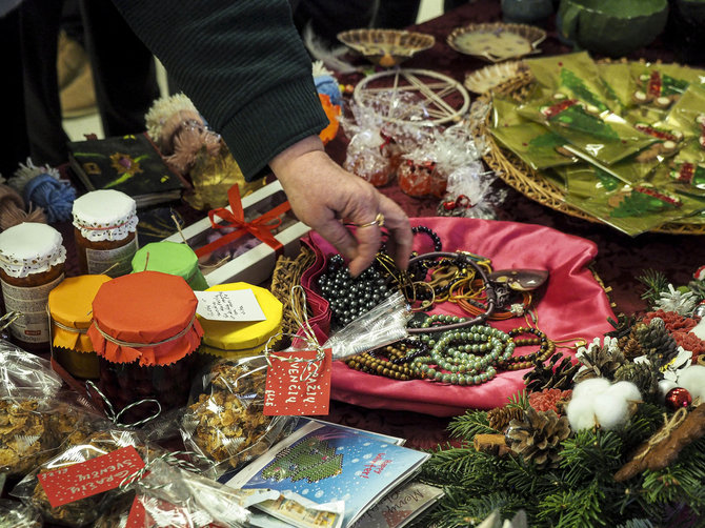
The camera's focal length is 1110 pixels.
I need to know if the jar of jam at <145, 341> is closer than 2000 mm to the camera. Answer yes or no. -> yes
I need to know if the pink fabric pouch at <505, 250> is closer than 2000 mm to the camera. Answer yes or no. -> yes
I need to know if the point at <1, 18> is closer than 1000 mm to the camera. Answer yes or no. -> no
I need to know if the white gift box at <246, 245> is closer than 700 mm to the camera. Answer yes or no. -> no
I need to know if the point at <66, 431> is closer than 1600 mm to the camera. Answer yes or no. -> yes
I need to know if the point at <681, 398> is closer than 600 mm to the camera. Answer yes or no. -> no
